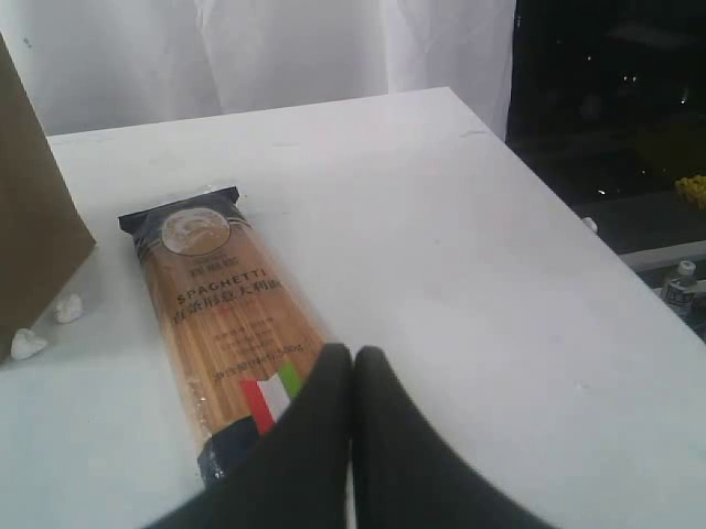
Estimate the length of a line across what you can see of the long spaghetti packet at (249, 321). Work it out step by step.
True size ≈ 8.6 cm
Edges: (167, 349), (300, 305)
Apparent size = √((300 − 167)² + (349 − 305)²) = 140 px
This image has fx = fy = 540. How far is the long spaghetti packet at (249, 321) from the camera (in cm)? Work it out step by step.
Distance from the camera = focal length × true size / apparent size = 540 × 8.6 / 140 = 33.2 cm
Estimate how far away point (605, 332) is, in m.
0.35
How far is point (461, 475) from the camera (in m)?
0.07
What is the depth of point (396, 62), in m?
0.80
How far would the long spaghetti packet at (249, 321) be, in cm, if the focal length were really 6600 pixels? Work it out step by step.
Distance from the camera = focal length × true size / apparent size = 6600 × 8.6 / 140 = 405.4 cm
